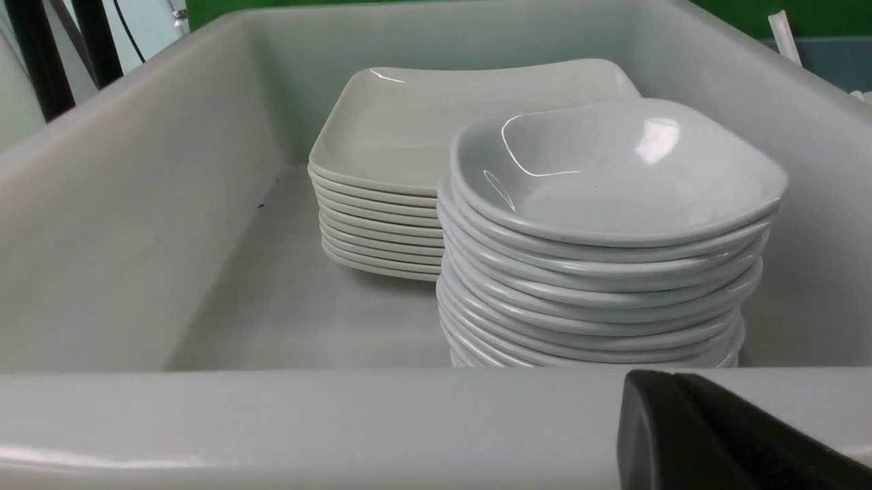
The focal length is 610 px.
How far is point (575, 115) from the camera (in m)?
0.302
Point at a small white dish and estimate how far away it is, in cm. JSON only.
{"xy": [610, 174], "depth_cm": 29.0}
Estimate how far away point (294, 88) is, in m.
0.571
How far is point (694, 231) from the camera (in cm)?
19.9
